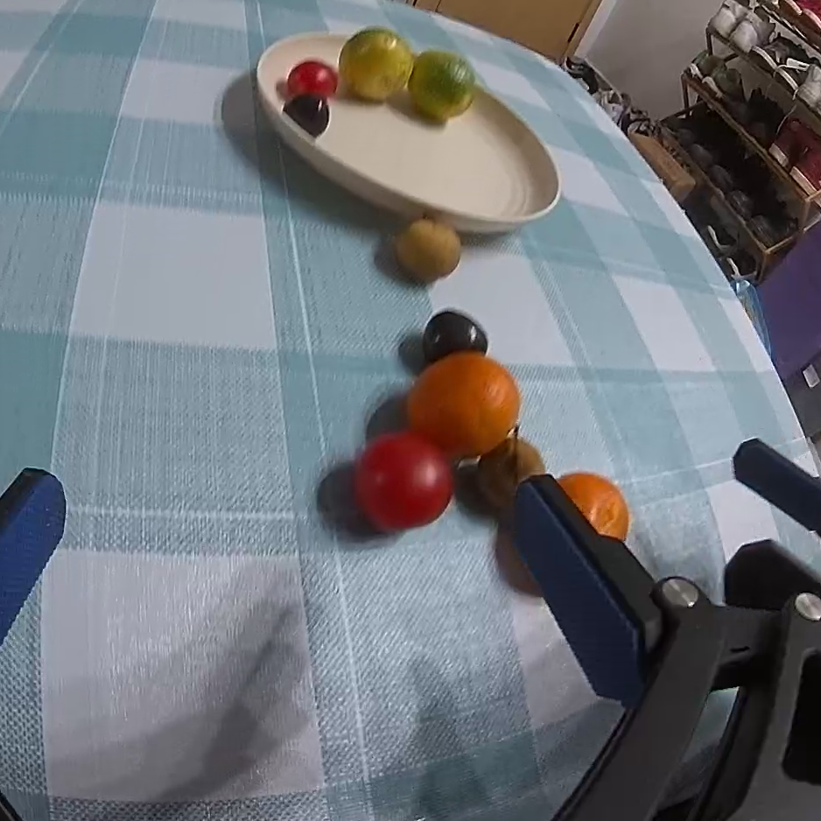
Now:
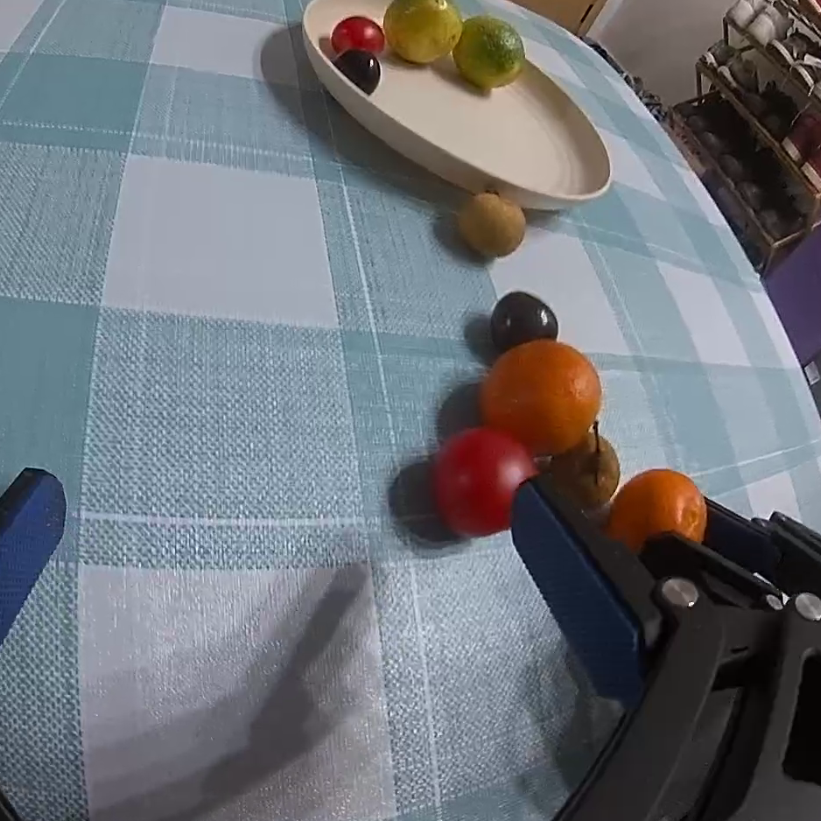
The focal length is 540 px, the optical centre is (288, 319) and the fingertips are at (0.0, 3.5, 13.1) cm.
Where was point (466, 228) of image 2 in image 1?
[403, 254]
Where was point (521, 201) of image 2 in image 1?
[458, 226]
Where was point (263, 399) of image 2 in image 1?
[205, 410]
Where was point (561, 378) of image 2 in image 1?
[472, 386]
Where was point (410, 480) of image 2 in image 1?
[337, 481]
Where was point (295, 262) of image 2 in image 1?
[240, 292]
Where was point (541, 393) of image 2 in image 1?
[453, 401]
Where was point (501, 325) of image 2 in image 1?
[431, 341]
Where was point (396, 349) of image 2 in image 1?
[330, 367]
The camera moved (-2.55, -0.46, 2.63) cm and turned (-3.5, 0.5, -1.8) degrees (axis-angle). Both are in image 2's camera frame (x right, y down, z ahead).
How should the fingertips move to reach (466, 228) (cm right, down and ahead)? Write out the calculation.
Same point in image 1: (403, 254)
Lens distortion: too large to triangulate
Depth by eye: about 23.7 cm
Right of the camera: about 8.2 cm
Down from the camera: about -4.2 cm
Offset = (right, down, depth) - fingertips = (8.2, -4.2, 23.7) - (0.0, 3.5, 13.1) = (8.2, -7.7, 10.6) cm
Would the fingertips close on that exact spot? no
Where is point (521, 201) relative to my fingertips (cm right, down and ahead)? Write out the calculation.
Same point in image 1: (458, 226)
Lens distortion: too large to triangulate
Depth by eye: about 25.4 cm
Right of the camera: about 12.0 cm
Down from the camera: about -6.0 cm
Offset = (right, down, depth) - fingertips = (12.0, -6.0, 25.4) - (0.0, 3.5, 13.1) = (12.0, -9.5, 12.3) cm
Would the fingertips close on that exact spot? no
